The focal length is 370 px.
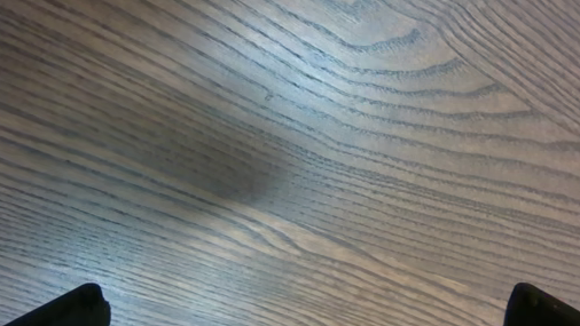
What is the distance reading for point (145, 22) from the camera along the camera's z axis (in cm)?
16.5

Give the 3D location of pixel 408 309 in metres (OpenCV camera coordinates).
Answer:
(0.080, 0.099, 0.247)

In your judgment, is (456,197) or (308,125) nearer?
(308,125)

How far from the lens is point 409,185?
0.219 m

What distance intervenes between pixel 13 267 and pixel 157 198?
3.07 inches

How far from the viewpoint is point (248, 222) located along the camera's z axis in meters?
0.203

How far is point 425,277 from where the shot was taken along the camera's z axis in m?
0.242

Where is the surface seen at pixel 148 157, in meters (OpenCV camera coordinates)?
(-0.069, -0.003, 0.181)

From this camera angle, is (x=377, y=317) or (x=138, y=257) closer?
(x=138, y=257)

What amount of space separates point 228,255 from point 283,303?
4.9 cm

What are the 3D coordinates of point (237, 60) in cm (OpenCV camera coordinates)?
(-2.5, -4.9, 17.8)

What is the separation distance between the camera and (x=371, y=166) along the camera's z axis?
21.0 centimetres

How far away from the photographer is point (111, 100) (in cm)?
17.0

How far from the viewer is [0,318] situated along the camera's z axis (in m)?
0.186

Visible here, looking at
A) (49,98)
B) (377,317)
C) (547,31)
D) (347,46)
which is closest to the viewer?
(49,98)

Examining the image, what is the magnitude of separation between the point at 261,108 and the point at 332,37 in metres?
0.049

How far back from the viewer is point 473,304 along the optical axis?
26.0 centimetres

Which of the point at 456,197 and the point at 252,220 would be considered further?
the point at 456,197

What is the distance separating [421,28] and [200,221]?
0.503 feet

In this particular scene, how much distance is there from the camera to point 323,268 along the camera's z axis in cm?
22.2

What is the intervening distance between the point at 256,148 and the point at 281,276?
0.260 feet

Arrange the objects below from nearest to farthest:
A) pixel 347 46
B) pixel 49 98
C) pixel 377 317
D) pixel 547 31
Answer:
pixel 49 98 < pixel 347 46 < pixel 547 31 < pixel 377 317

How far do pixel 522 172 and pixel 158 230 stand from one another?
0.223m
